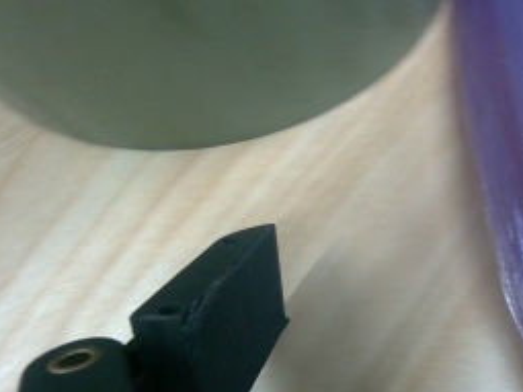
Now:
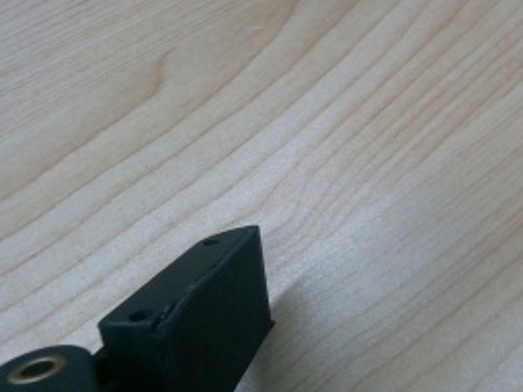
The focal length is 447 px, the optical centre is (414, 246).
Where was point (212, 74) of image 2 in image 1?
out of view
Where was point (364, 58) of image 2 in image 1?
out of view
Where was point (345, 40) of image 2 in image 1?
out of view
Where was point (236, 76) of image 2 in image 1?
out of view
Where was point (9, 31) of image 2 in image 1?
out of view
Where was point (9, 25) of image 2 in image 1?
out of view
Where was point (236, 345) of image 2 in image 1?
on the gripper
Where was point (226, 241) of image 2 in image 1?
on the gripper
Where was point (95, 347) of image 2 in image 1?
on the gripper
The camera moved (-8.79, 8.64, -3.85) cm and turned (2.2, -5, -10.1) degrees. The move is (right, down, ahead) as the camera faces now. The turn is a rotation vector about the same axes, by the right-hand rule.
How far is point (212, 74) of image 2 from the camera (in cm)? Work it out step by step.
In image 1: out of view, so can't triangulate
Depth ≈ 13.4 cm
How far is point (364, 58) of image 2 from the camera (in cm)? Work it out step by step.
In image 1: out of view, so can't triangulate
Depth ≈ 13.7 cm
